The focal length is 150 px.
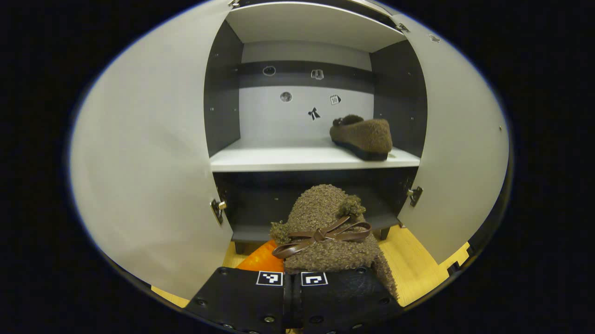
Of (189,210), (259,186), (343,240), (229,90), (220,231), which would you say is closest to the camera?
(343,240)

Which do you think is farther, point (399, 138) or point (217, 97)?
point (399, 138)

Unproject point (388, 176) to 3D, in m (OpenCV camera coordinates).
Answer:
(0.296, 0.024, 0.415)

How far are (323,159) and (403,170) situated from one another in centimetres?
25.8

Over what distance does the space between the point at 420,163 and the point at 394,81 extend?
30.7cm

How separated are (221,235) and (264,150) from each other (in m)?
0.233

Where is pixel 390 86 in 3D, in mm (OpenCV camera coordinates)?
(311, -313, 349)

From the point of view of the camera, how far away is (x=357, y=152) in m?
0.285

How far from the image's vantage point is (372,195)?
0.474 m

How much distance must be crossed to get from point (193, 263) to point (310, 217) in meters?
0.183

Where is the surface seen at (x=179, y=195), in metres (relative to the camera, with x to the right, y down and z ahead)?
(-0.147, 0.037, 0.141)

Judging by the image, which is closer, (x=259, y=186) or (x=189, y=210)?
(x=189, y=210)

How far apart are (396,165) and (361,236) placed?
261 millimetres

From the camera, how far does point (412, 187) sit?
11.85 inches

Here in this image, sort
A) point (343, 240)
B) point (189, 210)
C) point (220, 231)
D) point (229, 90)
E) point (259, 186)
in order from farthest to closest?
point (259, 186)
point (229, 90)
point (220, 231)
point (189, 210)
point (343, 240)

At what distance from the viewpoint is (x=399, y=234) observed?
1.325 ft

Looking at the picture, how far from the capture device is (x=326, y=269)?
0.074 meters

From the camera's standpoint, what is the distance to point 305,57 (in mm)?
390

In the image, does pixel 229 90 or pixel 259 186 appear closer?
pixel 229 90

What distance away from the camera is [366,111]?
49.4cm

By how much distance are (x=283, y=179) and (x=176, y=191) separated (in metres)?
0.427

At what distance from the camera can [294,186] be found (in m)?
0.555

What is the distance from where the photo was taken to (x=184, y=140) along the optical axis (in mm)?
153
